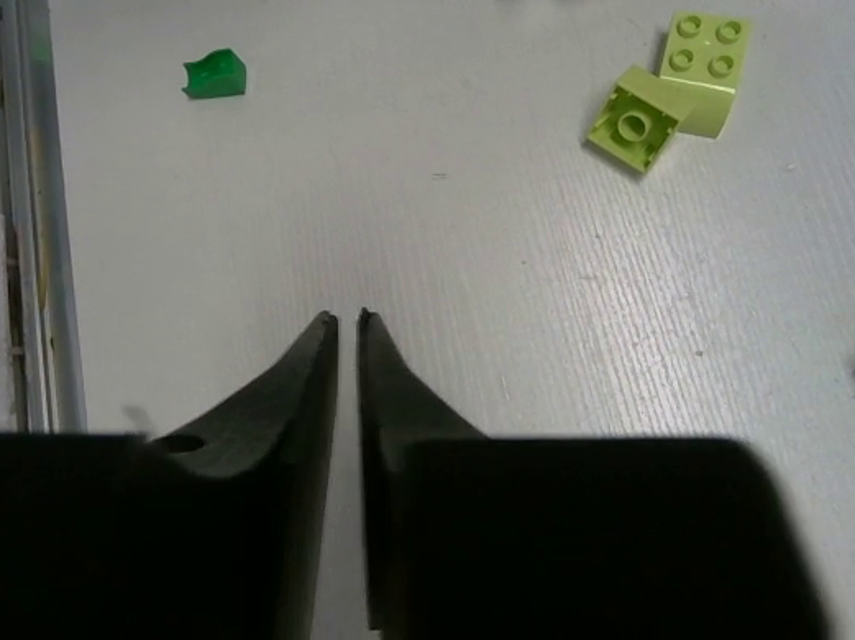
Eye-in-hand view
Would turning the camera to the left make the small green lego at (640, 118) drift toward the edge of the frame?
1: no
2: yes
2
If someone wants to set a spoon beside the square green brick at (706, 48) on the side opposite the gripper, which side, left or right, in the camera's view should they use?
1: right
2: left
1
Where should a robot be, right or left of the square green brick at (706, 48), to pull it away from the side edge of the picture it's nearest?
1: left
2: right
1
